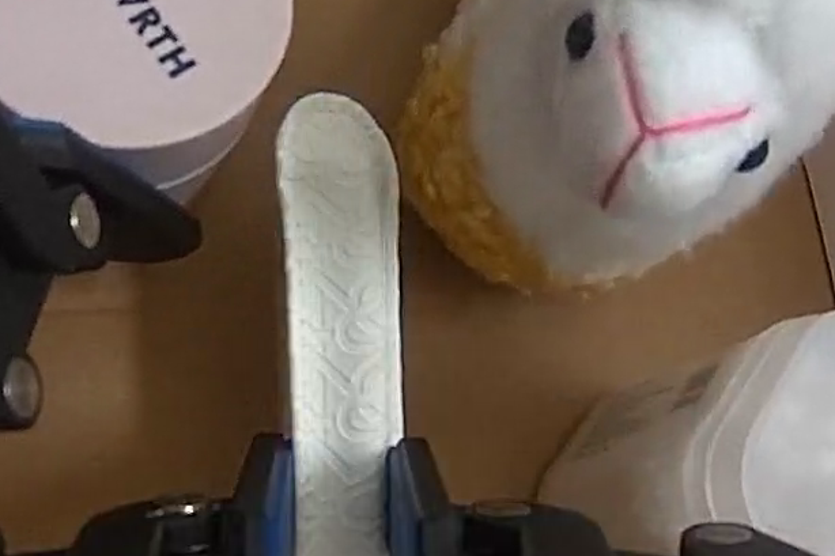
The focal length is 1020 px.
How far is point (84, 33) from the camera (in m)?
0.147
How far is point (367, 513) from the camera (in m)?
0.144
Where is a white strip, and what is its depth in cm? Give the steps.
Pixel: (336, 157)
Endpoints: (291, 417), (401, 414)
Size in the image = √((401 - 291)² + (417 - 414)²) = 110 px
Actual size ≈ 1.6 cm
Distance = focal length × actual size / size in the image = 1020 × 1.6 / 110 = 14.8 cm
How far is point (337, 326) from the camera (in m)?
0.151
